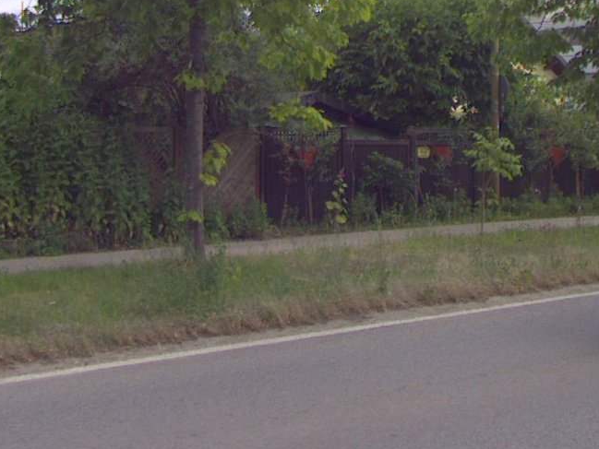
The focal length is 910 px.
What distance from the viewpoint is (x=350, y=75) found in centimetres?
2132

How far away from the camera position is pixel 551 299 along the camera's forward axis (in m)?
8.38

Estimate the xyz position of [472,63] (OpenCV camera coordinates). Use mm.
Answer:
(3958, -3620, 21410)

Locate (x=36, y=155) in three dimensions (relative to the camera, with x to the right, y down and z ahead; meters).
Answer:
(-4.20, -1.04, 14.11)

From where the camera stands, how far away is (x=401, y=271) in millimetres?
8858

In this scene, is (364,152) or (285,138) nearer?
(285,138)

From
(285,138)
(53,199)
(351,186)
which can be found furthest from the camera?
(351,186)

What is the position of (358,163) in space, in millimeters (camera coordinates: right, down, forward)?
(1161, -1204, 18749)

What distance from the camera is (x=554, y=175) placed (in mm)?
22675

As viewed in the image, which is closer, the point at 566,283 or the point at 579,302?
the point at 579,302

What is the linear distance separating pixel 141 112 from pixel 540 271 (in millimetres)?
9030

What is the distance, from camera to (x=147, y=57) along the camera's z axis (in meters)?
14.6

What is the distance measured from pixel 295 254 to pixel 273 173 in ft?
23.1

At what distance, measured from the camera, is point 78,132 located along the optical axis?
1431cm

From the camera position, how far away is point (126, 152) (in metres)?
15.1

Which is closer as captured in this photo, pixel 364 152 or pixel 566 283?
pixel 566 283

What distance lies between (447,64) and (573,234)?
863 cm

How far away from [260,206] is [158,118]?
8.17ft

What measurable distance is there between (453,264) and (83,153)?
721cm

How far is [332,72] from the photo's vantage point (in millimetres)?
22429

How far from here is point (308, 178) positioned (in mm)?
17910

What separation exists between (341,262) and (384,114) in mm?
11720

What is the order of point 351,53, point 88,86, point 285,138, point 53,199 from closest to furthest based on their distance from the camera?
point 53,199 → point 88,86 → point 285,138 → point 351,53
